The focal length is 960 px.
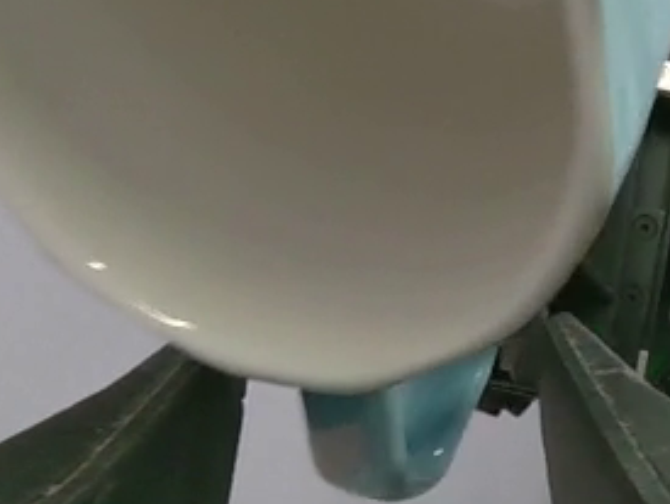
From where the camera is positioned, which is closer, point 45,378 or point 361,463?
point 361,463

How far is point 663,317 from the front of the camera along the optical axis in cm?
33.0

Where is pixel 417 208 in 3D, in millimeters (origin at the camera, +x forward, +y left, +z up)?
(111, -10, 5)

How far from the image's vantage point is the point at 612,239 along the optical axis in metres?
0.240

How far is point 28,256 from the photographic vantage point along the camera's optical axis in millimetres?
731

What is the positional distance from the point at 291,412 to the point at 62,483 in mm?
679

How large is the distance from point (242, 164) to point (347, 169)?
0.044ft

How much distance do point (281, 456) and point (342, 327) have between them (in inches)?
26.40

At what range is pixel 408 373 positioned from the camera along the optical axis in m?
0.107

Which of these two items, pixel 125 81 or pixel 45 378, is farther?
pixel 45 378

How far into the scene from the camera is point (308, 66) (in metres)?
0.115

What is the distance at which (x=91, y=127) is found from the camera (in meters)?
0.118

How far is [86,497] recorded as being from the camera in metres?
0.085

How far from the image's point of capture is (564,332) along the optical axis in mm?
131

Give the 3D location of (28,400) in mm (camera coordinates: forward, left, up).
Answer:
(752, 230, -112)

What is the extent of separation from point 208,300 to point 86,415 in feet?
0.065

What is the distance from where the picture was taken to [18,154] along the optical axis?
115mm

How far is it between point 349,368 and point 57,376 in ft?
2.224

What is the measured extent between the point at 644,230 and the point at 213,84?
6.35 inches

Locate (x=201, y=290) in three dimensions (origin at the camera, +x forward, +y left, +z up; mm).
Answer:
(117, 16, -5)
